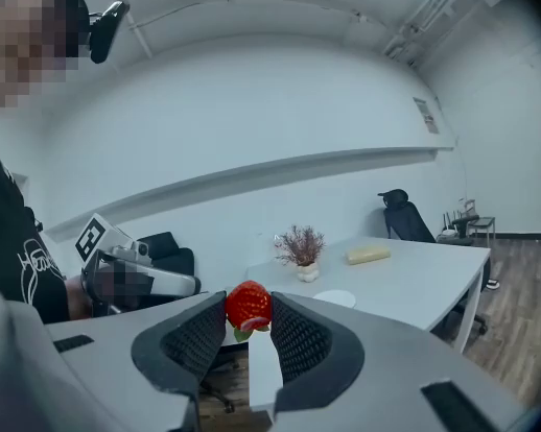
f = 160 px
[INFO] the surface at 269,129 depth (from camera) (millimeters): 1096
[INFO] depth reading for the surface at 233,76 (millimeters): 1068
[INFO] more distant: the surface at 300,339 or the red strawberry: red strawberry
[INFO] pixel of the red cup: Not in this picture.
